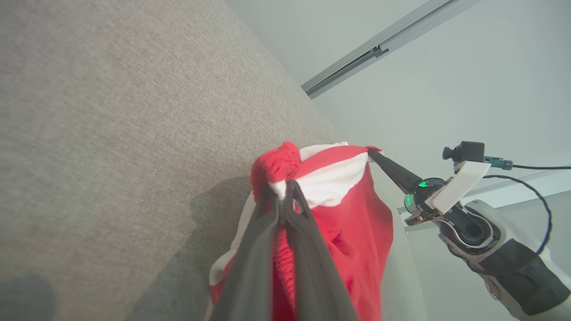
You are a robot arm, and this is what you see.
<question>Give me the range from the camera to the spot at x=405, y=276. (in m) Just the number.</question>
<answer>0.411</answer>
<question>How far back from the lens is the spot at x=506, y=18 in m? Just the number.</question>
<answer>0.483</answer>
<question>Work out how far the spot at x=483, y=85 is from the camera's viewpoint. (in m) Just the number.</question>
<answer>0.628</answer>
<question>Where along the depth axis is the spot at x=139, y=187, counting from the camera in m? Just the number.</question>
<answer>0.101</answer>
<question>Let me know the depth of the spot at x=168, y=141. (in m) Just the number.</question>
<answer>0.120</answer>
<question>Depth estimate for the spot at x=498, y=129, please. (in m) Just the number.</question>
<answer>0.753</answer>
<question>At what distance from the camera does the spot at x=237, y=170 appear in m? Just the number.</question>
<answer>0.153</answer>
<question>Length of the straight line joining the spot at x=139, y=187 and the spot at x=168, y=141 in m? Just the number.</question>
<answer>0.030</answer>
